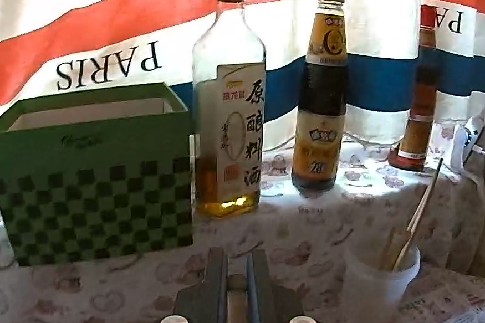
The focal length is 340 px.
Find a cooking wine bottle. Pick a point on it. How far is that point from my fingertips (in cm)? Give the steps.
Where the fingertips would meet: pixel (231, 259), depth ≈ 13.1 cm
Cooking wine bottle: pixel (229, 111), depth ≈ 31.6 cm
Ahead = object depth − fingertip depth = 31.6 − 13.1 = 18.5 cm
Right of the fingertips ≈ -0.2 cm
Down from the fingertips ≈ -9.1 cm
Distance = √(ahead² + right² + down²) = √(18.5² + (-0.2)² + (-9.1)²) = 20.6 cm
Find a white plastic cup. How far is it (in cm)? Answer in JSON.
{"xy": [379, 288], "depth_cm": 34.6}
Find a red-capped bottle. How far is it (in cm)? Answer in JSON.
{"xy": [419, 111], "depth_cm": 44.3}
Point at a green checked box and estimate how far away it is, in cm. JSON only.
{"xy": [92, 177], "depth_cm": 25.9}
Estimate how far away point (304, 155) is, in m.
0.41
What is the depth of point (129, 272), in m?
0.32
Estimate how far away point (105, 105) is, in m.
0.35
